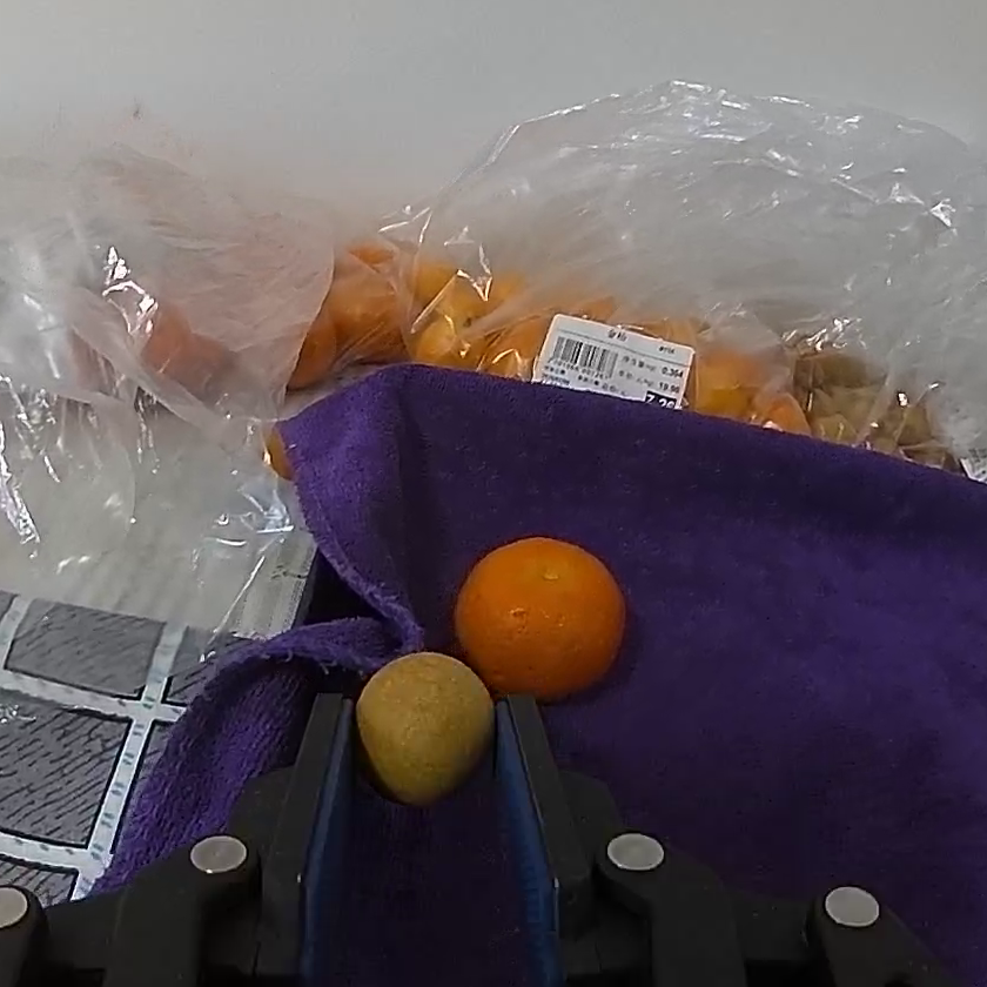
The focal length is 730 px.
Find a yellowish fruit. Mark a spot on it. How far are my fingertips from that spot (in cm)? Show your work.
Where the fingertips would meet: pixel (422, 721), depth ≈ 13.1 cm
Yellowish fruit: pixel (425, 725), depth ≈ 11.1 cm
Forward = object depth − fingertip depth = 11.1 − 13.1 = -2.0 cm
Right of the fingertips ≈ 0.1 cm
Down from the fingertips ≈ -0.5 cm
Total distance = √(forward² + right² + down²) = √((-2.0)² + 0.1² + (-0.5)²) = 2.1 cm
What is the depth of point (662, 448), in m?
0.218
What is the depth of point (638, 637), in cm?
18.7
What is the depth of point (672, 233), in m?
0.284
